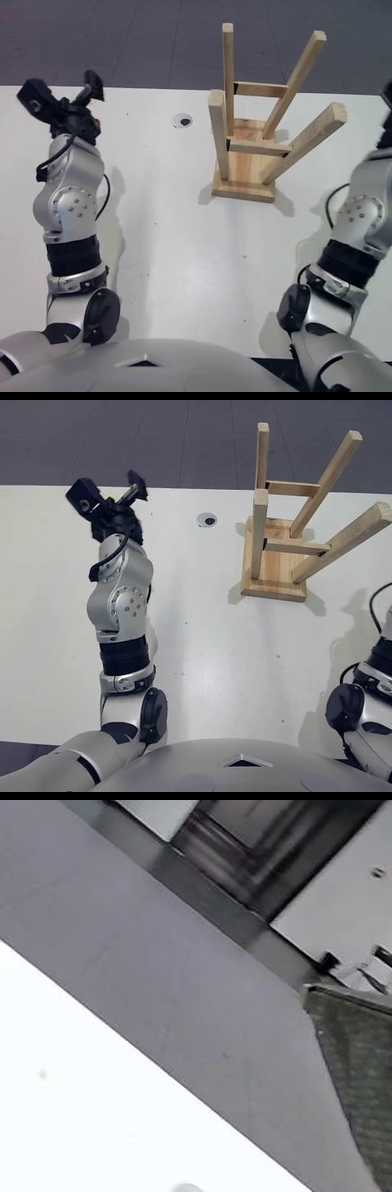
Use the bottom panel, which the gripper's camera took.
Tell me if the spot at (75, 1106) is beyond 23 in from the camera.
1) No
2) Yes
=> 1)
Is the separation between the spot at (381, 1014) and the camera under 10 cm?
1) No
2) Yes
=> 2)
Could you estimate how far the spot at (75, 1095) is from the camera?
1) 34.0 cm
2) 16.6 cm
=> 1)
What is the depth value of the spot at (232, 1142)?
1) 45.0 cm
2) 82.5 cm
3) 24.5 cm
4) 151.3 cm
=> 1)
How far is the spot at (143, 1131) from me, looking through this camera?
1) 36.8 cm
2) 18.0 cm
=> 1)
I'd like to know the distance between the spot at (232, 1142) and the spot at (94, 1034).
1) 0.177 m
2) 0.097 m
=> 1)
